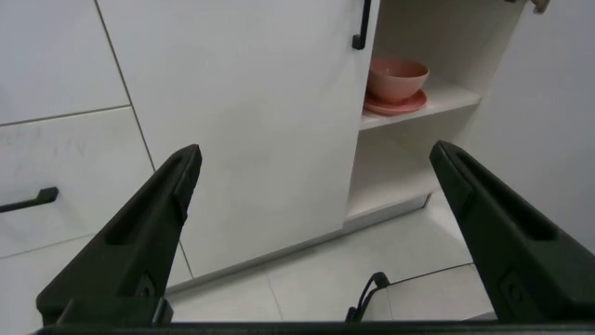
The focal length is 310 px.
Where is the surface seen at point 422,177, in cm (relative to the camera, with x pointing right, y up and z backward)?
(39.8, -1.4, -95.6)

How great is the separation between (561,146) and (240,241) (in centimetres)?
73.6

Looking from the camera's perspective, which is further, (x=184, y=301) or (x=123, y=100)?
(x=184, y=301)

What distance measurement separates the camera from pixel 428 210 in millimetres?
1019

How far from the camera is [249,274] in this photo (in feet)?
2.708

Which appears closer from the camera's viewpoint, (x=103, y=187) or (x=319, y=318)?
(x=103, y=187)

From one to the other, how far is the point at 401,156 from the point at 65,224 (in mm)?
909

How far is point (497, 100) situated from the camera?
2.410 feet

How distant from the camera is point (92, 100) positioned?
0.402m

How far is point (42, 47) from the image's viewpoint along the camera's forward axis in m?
0.351

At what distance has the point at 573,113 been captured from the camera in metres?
0.620

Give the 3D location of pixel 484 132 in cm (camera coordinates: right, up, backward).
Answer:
(49.2, 10.5, -78.8)

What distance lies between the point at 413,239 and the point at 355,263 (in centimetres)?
20.9

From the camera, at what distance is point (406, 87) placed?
0.667 meters

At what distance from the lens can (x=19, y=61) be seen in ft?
1.154

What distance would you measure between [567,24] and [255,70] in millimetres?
615

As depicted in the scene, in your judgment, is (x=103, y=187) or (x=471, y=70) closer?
(x=103, y=187)

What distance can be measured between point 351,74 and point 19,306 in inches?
29.40

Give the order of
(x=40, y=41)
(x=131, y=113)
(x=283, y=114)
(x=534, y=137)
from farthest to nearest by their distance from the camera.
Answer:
(x=534, y=137), (x=283, y=114), (x=131, y=113), (x=40, y=41)

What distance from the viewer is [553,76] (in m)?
0.627

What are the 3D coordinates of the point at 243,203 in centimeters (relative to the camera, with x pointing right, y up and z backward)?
(-10.8, -6.2, -62.0)

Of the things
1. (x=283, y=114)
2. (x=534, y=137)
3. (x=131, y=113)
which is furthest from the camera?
(x=534, y=137)

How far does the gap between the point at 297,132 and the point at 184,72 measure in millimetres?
226
